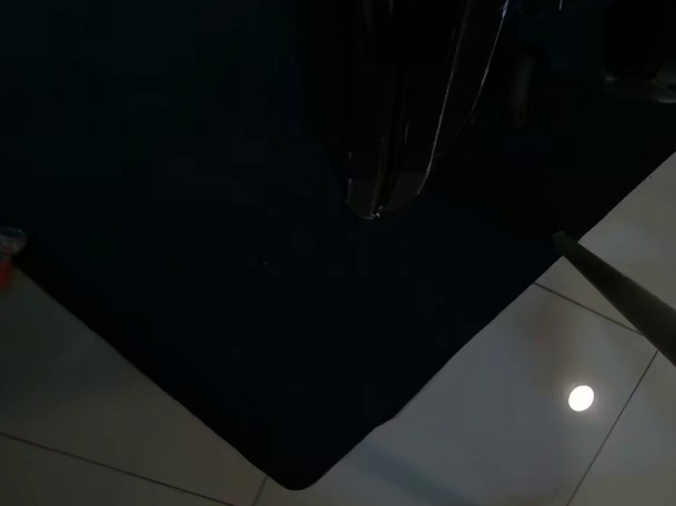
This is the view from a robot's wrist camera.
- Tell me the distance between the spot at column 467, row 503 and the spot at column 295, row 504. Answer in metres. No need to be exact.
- 0.35 metres
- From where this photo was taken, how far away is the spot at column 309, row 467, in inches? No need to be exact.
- 30 inches
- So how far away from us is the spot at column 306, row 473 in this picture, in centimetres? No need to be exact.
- 76 centimetres
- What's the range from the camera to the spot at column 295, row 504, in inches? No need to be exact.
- 31 inches
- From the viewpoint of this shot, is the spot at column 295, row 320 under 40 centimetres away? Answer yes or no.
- no
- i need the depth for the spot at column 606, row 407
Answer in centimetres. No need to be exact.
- 86 centimetres
